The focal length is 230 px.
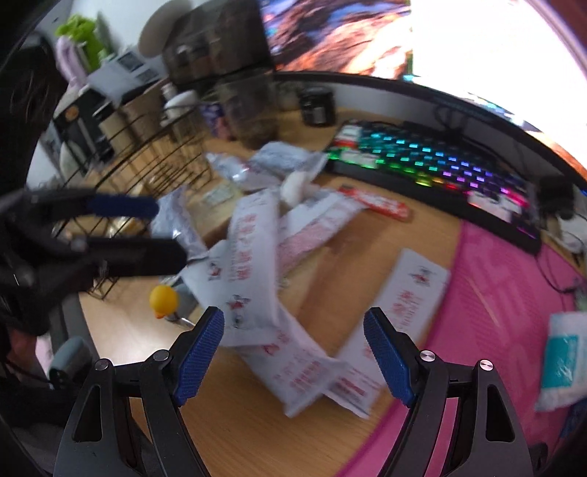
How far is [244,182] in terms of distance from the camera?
240 mm

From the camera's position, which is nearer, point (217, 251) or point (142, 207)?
point (142, 207)

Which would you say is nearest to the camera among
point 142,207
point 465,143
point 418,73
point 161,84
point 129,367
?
point 129,367

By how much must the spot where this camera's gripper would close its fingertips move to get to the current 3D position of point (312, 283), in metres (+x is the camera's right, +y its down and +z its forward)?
(0.015, -0.008, 0.047)

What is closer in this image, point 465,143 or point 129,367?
point 129,367

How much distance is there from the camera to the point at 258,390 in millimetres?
147

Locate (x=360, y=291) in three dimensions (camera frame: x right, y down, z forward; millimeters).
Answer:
(57, 38, 181)

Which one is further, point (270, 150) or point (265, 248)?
point (270, 150)

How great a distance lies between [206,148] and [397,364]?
0.433 metres

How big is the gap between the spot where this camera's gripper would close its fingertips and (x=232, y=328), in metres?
0.044

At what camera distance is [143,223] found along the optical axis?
0.856 feet

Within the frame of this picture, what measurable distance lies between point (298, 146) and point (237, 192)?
13.7 centimetres

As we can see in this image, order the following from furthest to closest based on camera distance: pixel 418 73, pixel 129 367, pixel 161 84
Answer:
pixel 161 84
pixel 418 73
pixel 129 367

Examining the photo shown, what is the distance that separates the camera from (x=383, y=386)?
125mm

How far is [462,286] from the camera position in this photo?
16.0cm

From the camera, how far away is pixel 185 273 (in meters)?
0.181

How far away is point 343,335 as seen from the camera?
0.534 ft

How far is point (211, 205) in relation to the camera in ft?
0.808

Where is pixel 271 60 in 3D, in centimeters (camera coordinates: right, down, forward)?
(-3.1, -28.3, 25.7)

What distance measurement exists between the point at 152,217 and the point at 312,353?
15.1cm

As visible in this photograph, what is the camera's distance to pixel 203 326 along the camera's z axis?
9.2 centimetres

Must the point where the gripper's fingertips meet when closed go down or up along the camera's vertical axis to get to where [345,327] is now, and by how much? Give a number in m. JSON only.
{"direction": "down", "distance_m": 0.027}

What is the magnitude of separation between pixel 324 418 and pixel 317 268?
0.390 feet

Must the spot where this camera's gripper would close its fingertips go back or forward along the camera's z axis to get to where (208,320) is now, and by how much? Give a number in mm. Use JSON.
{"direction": "back", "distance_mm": 31}

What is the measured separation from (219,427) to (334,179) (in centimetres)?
28.4

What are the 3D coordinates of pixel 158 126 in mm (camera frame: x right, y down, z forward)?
(-358, -324, 466)

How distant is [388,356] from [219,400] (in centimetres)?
14.1
